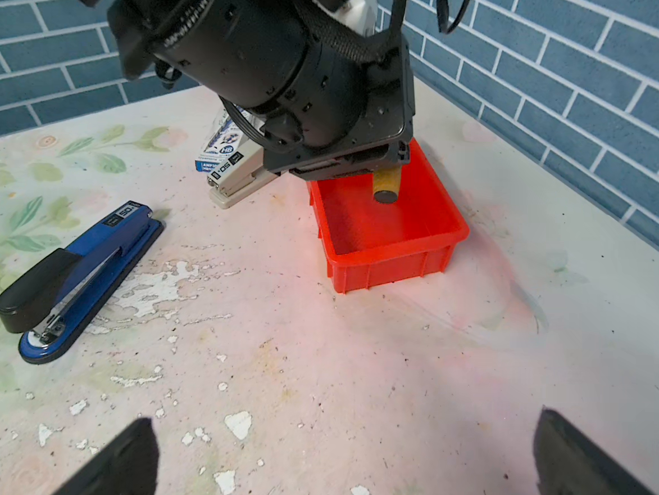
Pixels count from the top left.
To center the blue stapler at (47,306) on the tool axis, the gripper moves 23.1 cm to the left and 11.3 cm down.
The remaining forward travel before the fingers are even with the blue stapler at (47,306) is 18.0 cm.
